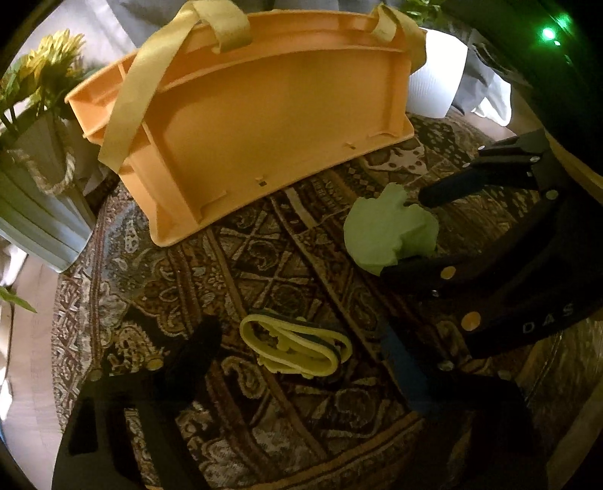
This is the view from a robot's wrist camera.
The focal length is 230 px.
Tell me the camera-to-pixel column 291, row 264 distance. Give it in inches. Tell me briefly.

I'd say 6.0 inches.

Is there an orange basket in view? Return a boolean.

True

